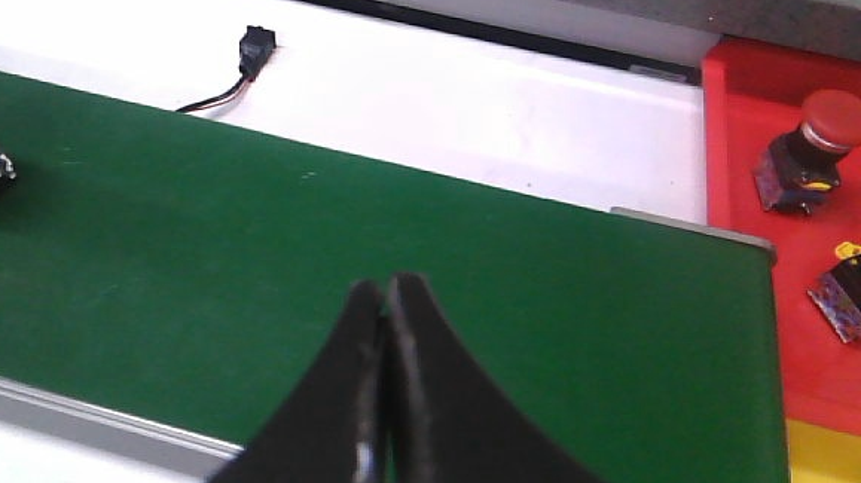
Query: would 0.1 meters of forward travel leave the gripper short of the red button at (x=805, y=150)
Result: Yes.
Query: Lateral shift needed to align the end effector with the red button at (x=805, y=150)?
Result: Right by 0.229 meters.
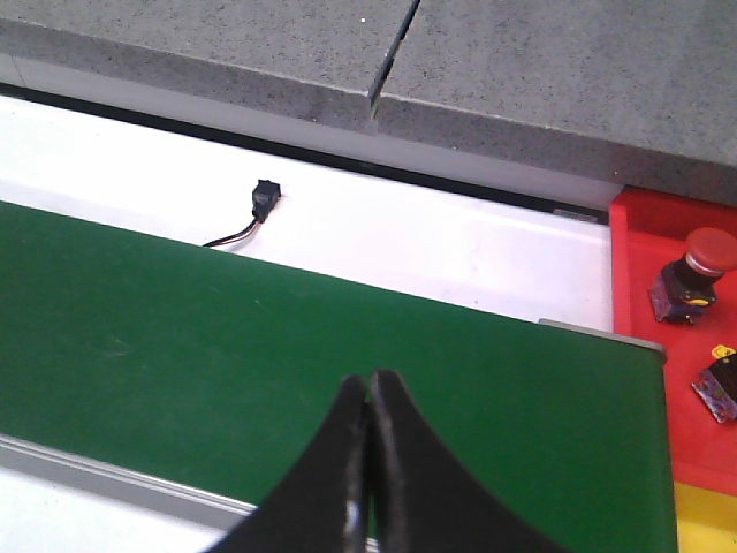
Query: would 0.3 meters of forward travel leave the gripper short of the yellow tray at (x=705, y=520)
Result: No.
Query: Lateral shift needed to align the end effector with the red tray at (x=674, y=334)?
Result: Right by 0.230 meters.
